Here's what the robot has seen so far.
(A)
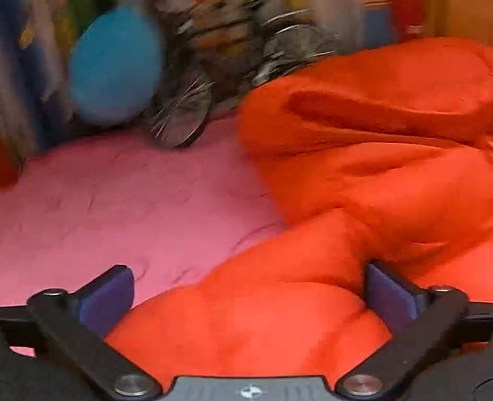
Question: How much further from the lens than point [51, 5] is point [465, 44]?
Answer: 37 millimetres

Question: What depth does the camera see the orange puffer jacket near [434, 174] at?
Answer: 156 millimetres

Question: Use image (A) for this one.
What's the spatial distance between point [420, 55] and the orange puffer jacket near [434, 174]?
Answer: 151 millimetres

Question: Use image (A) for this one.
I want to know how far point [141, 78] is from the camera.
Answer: 241 millimetres

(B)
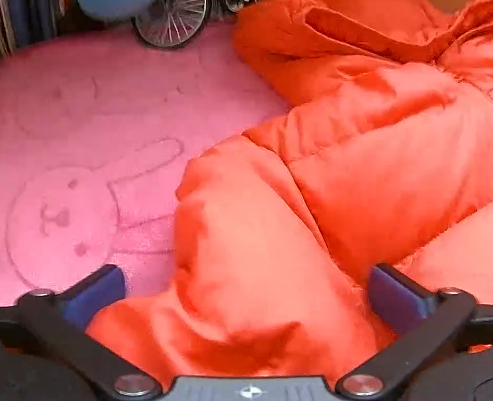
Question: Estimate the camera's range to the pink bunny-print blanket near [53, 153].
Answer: 228 millimetres

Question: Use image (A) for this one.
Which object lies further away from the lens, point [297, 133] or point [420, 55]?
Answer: point [420, 55]

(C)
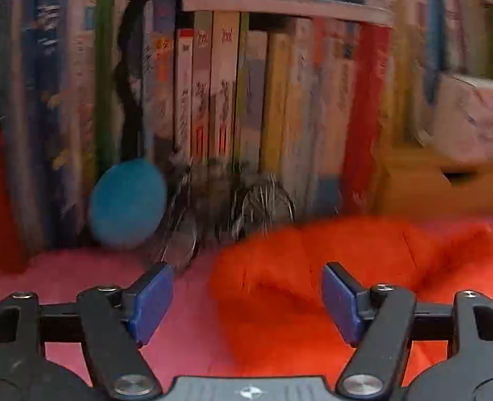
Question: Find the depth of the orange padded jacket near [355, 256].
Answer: 327 millimetres

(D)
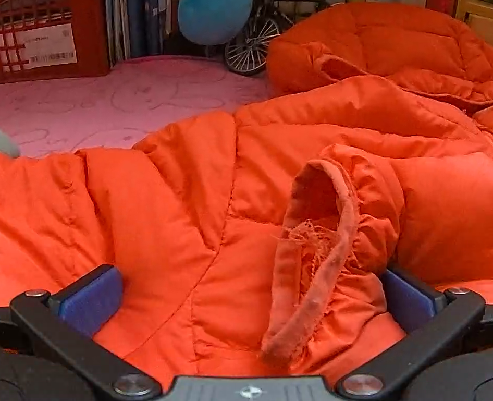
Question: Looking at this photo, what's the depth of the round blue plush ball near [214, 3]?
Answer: 307 millimetres

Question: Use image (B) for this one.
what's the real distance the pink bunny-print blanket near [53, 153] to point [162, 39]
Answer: 133 millimetres

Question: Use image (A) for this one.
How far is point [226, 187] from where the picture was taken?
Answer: 234 millimetres

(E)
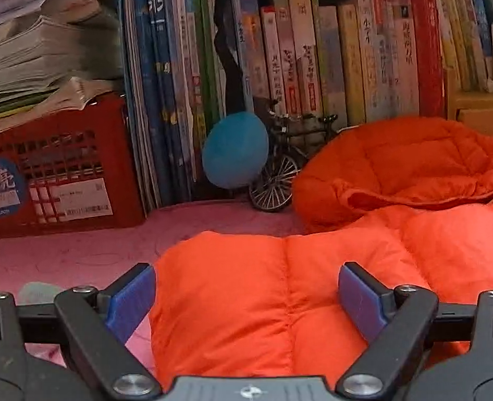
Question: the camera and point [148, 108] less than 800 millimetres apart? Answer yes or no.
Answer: yes

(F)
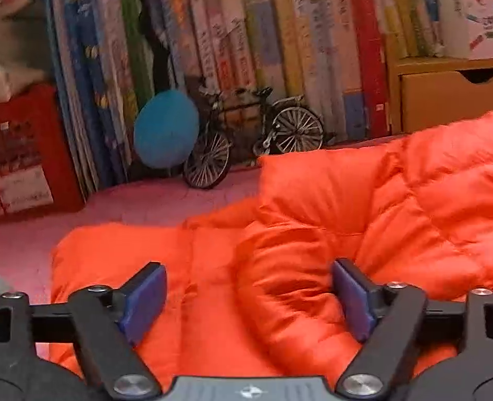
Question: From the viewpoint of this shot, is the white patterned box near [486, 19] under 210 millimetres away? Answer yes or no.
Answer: no

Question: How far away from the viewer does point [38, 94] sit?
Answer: 341 millimetres

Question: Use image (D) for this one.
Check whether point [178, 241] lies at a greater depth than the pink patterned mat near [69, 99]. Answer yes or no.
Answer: no

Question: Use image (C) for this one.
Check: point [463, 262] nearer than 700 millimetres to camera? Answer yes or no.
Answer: yes

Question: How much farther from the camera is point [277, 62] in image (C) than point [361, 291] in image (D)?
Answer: 244 millimetres

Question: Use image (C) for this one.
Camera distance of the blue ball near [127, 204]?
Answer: 318 millimetres

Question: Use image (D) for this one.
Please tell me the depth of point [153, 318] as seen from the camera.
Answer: 118 millimetres

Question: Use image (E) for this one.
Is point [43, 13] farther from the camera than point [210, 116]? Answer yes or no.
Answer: no

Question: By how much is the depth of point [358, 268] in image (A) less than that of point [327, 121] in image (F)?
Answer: 312 millimetres

